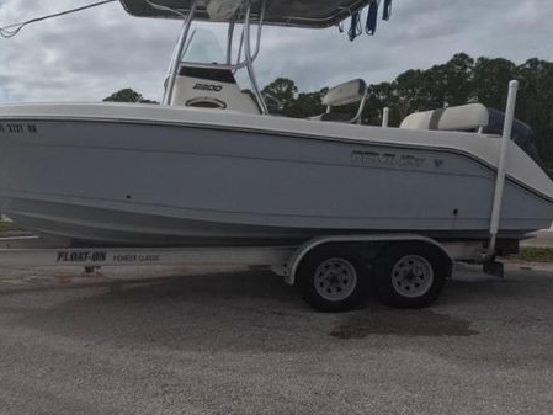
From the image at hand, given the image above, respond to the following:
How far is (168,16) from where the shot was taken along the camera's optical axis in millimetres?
7203

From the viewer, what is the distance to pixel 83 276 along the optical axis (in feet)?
24.8

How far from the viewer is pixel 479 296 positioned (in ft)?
22.8

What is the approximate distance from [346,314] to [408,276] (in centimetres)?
74

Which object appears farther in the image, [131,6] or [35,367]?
[131,6]

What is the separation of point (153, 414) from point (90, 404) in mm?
392

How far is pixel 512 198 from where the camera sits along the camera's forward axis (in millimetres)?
6427

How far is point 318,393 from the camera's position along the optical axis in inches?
160

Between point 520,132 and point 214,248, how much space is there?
3.13 metres

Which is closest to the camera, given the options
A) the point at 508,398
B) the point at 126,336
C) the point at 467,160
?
the point at 508,398

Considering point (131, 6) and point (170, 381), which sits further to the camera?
point (131, 6)

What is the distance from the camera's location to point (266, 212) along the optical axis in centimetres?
579

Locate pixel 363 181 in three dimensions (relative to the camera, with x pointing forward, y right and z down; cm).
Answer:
(595, 75, -22)

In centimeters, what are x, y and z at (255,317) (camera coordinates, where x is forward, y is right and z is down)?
(587, -18, 94)

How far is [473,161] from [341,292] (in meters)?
1.66

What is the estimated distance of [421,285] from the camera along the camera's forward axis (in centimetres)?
637

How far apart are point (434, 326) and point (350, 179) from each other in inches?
55.3

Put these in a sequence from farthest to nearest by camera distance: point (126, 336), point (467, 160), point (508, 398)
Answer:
1. point (467, 160)
2. point (126, 336)
3. point (508, 398)

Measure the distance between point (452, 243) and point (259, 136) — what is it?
228 centimetres

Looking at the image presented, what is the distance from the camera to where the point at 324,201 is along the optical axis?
589cm

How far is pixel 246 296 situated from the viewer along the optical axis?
22.0ft

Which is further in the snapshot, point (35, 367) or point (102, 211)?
point (102, 211)

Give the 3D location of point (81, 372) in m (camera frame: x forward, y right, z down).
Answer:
(4.33, -1.24, 1.05)
